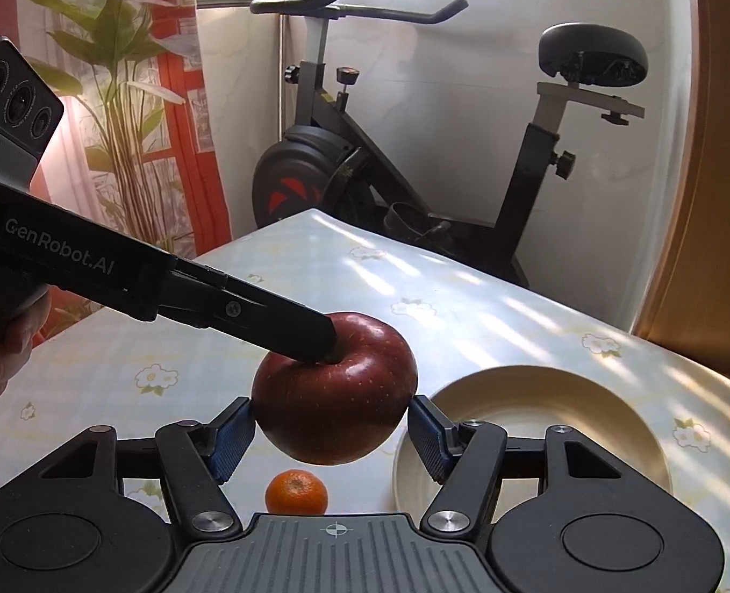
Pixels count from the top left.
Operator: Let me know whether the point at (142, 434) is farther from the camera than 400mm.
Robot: No.
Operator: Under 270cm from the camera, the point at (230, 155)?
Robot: Yes.
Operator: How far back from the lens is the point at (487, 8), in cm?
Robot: Its depth is about 79.7cm.
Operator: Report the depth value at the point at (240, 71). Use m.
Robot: It's about 1.116m away.
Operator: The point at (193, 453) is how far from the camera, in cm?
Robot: It's about 7.6cm away.
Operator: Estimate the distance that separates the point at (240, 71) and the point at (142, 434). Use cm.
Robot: About 121.1cm, straight-line.
